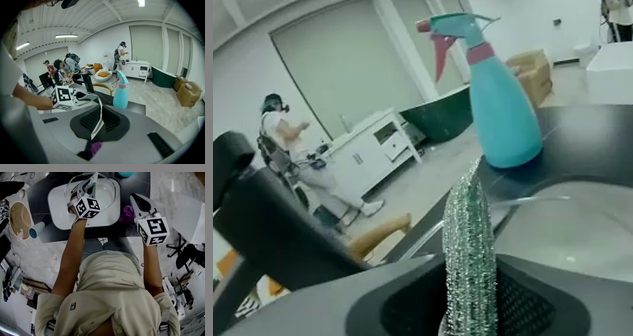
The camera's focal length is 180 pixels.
The segment joining the spray bottle at column 504, row 116 and the surface at column 319, row 84 has a length of 2657 millimeters.
Relative to the camera, the surface at column 512, row 210 sits at a depth of 158 millimeters.
The distance of the surface at column 436, row 143 from the surface at column 484, row 176 is about 2364 millimeters.
